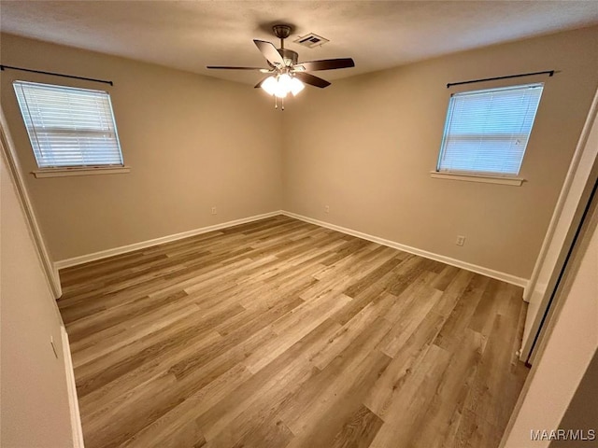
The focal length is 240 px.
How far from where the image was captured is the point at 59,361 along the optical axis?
4.32 ft

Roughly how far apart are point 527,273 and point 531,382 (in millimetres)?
2366

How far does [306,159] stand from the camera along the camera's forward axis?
4496 millimetres

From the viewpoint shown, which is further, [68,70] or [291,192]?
[291,192]

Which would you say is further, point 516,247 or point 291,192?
point 291,192

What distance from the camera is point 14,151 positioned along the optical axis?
7.48 feet

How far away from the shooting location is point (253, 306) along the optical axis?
2.23 meters

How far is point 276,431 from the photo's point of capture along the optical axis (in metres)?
1.26

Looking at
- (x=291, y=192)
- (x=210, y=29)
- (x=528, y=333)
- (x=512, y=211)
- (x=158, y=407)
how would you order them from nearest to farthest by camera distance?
(x=158, y=407) < (x=528, y=333) < (x=210, y=29) < (x=512, y=211) < (x=291, y=192)

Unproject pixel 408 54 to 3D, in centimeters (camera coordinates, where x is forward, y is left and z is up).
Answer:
(267, -123, 190)

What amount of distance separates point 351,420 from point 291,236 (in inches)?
112

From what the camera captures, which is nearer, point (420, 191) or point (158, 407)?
point (158, 407)

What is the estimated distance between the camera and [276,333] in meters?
1.91

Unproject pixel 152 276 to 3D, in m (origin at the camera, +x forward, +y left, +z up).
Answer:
(2.72, 1.67, -0.60)

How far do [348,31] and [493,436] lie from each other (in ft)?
9.99

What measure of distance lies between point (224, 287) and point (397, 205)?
258 cm

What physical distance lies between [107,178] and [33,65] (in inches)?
48.6

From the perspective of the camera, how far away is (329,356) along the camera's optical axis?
1.72 meters

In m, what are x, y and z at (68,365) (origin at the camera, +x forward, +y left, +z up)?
(1.54, 1.50, -0.92)

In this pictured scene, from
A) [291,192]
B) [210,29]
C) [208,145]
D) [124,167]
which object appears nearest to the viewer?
[210,29]

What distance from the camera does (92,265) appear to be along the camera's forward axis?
295 cm

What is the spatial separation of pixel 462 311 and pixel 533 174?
157 cm

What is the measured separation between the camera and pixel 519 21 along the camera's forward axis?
1888 millimetres
